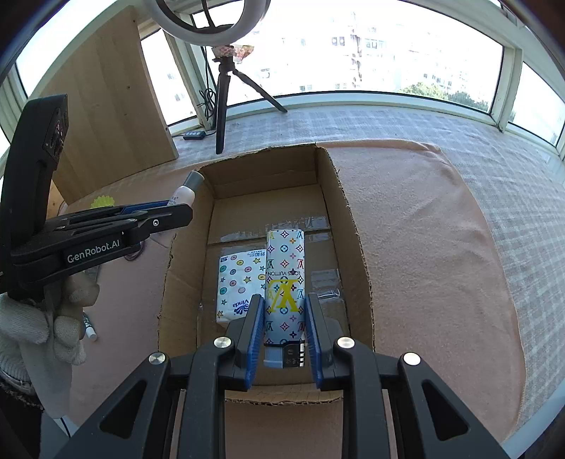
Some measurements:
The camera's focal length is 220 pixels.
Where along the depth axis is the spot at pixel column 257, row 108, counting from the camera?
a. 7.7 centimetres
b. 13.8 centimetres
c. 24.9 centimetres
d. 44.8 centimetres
d
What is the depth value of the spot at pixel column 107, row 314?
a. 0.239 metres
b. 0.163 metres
a
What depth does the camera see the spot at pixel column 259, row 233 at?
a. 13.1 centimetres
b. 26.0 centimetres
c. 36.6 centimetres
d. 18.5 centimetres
b
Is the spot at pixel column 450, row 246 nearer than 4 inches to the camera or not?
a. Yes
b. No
b
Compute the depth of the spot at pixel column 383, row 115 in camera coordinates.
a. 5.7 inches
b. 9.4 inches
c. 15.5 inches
c
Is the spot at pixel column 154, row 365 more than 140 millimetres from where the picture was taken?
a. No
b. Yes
a
